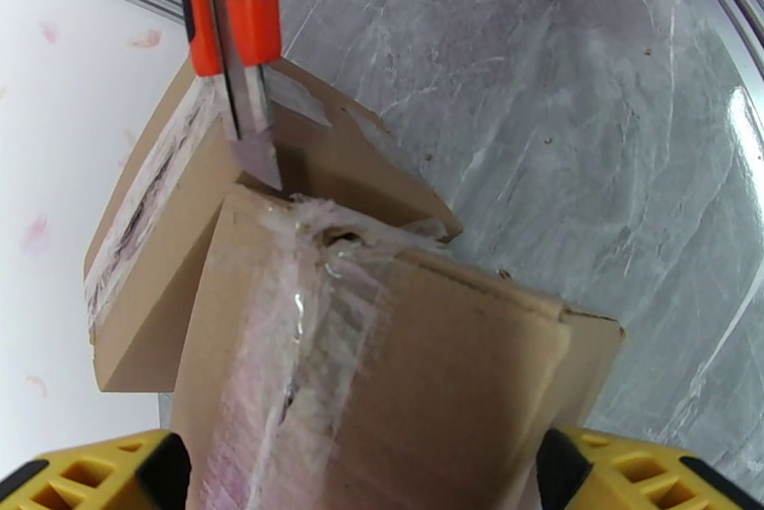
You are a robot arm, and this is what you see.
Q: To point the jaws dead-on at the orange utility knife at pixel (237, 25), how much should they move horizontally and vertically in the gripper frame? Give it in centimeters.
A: Left by 3.6 cm / up by 9.2 cm
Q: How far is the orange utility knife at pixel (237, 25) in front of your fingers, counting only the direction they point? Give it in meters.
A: ~0.054 m
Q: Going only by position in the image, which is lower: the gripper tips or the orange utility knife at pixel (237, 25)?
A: The gripper tips
